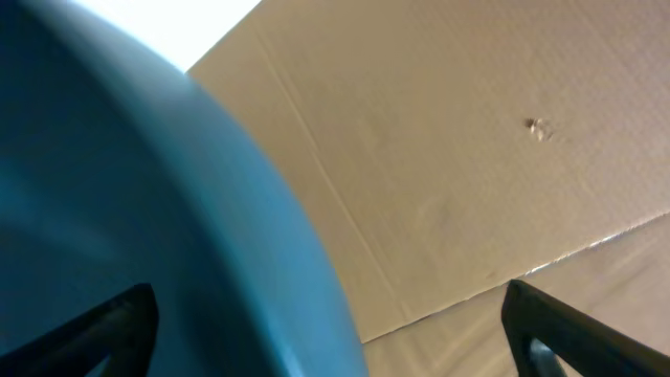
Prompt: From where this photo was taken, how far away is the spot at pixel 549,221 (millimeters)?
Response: 319 millimeters

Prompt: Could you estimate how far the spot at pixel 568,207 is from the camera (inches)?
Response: 12.3 inches

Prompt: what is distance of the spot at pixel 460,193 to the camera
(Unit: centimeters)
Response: 34.8 centimeters

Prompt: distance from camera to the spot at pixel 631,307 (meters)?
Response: 0.298 meters

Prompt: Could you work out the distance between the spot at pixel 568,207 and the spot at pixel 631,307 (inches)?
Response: 3.9 inches

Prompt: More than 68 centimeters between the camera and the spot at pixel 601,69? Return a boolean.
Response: false

